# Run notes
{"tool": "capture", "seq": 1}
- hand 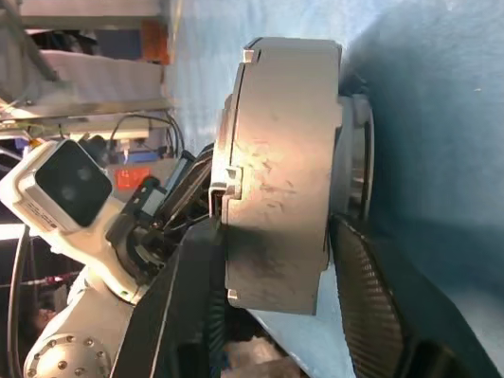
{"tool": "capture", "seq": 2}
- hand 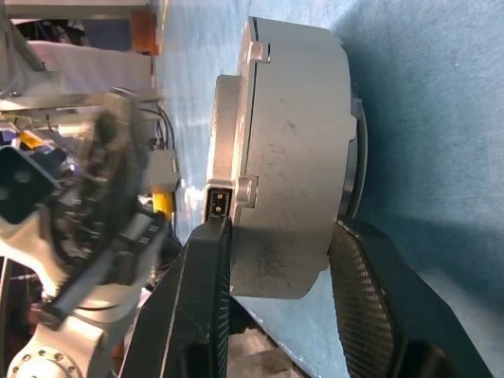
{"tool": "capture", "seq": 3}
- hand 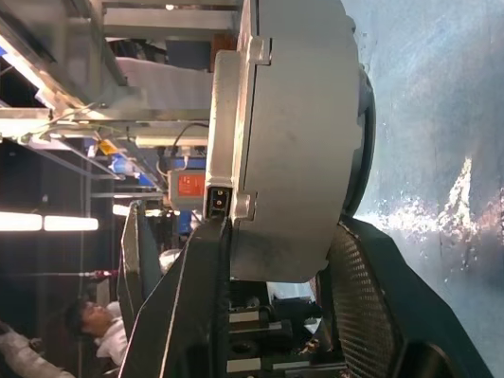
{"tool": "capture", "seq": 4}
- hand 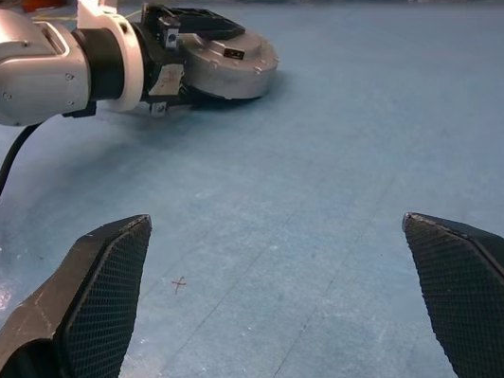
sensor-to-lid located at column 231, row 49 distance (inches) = 12.4
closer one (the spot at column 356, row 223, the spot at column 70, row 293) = spot at column 70, row 293
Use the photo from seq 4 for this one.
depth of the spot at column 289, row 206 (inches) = 9.5
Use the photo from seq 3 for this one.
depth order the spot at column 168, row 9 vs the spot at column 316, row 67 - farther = spot at column 168, row 9
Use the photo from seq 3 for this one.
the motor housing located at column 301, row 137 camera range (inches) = 3.3
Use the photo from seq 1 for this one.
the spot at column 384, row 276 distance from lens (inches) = 2.7
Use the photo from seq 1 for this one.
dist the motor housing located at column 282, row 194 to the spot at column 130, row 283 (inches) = 5.5
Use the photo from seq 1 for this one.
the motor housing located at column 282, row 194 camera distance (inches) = 3.5
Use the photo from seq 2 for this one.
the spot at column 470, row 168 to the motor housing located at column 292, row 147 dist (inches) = 1.6
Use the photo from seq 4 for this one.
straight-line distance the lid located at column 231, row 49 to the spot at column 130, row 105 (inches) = 3.9
